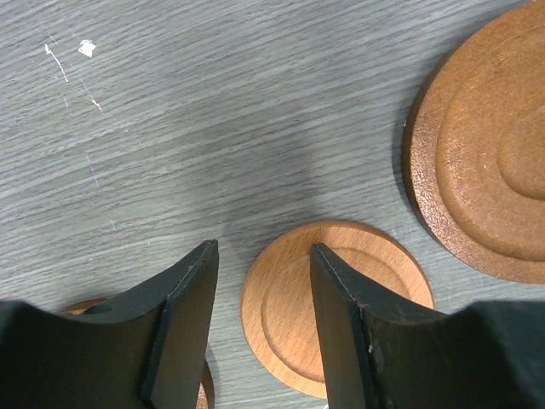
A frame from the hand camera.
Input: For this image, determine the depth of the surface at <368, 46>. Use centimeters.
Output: 13.7 centimeters
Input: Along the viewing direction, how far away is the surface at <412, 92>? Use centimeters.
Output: 13.9 centimeters
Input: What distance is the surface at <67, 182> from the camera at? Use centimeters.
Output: 16.5 centimeters
